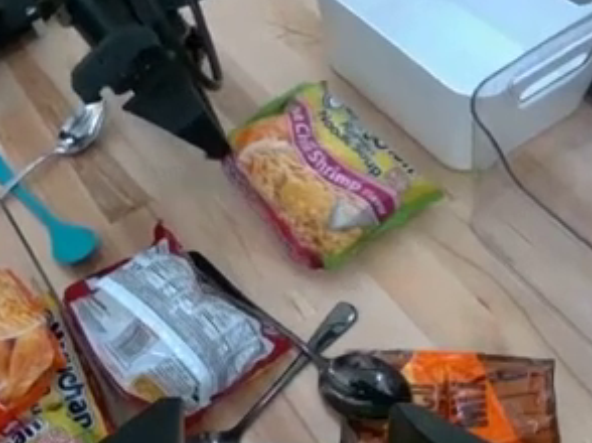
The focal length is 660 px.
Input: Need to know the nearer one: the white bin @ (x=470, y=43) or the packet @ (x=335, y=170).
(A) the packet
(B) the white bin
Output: A
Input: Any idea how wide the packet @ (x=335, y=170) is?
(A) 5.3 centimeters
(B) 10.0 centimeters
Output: B
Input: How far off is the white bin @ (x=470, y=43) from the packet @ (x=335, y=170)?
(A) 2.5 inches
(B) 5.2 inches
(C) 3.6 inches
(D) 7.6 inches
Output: D
